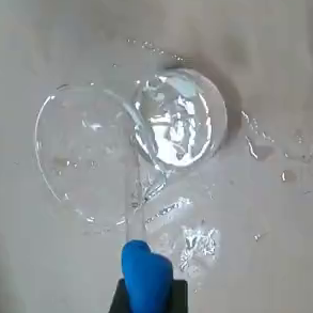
the pipette seen at column 149, row 297 distance from viewpoint ... 13.1 centimeters.
pixel column 300, row 45 depth estimate ... 28.7 centimeters.
measured distance the pipette seen at column 149, row 297 to pixel column 286, row 139 ... 21.4 centimeters.
